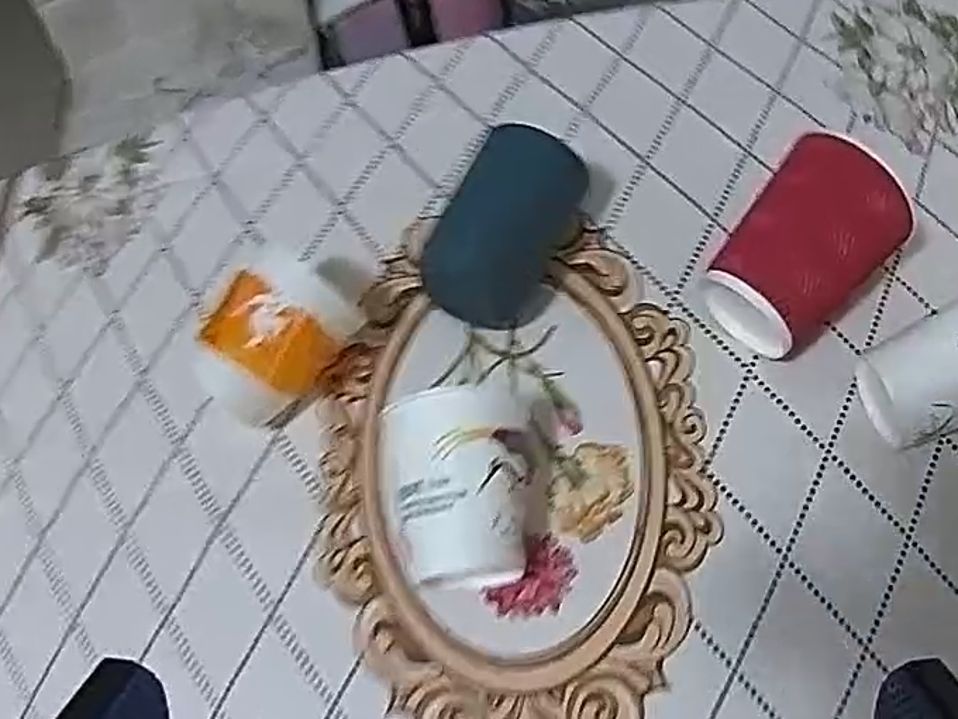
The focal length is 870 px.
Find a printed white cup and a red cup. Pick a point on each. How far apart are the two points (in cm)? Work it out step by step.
Printed white cup: pixel (458, 474), depth ≈ 40.4 cm
Red cup: pixel (827, 219), depth ≈ 42.3 cm
Offset in the image plane ≈ 22.9 cm
Depth offset = 42.3 - 40.4 = 1.9 cm
Straight-line distance = √(offset in the image plane² + depth offset²) = √(22.9² + 1.9²) = 23.0 cm
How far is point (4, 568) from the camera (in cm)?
48.4
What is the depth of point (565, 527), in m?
0.448
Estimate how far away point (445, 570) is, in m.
0.396
